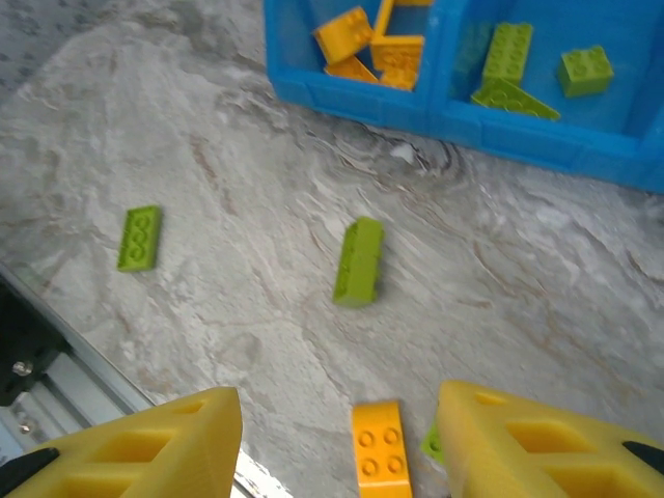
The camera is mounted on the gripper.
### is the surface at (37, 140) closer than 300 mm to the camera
No.

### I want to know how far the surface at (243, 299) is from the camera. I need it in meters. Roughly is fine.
About 0.34 m.

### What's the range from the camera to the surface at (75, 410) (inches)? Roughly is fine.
13 in from the camera.

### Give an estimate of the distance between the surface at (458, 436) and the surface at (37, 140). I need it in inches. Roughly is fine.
~23 in

